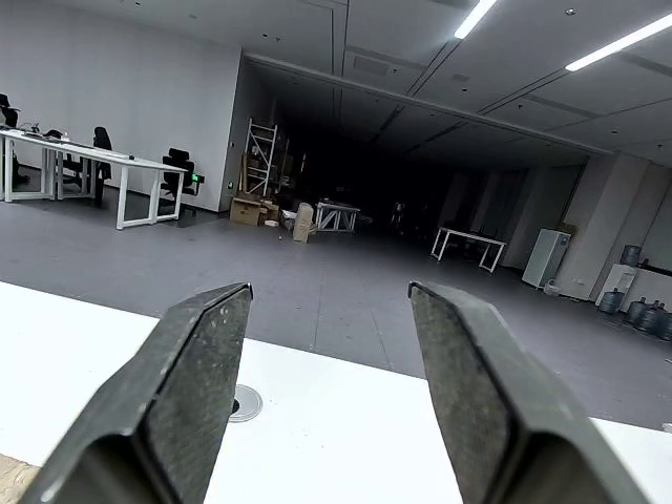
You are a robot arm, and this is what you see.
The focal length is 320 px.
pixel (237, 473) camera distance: 26 centimeters
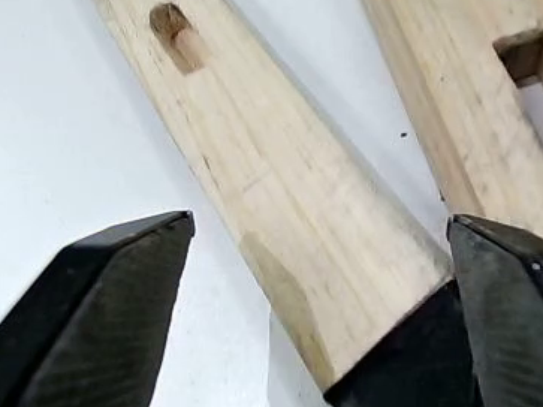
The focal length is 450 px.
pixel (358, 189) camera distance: 11 centimeters
